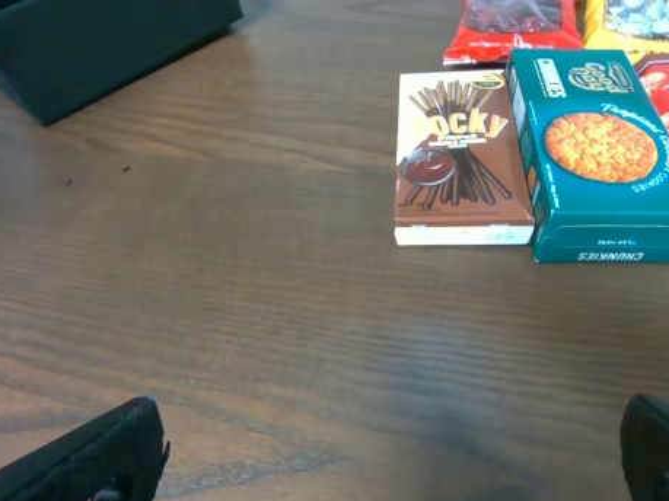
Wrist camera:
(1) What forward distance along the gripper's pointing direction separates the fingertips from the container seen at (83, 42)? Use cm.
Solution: 30.4cm
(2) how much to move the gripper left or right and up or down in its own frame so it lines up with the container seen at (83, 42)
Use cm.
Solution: left 22.2cm; up 7.4cm
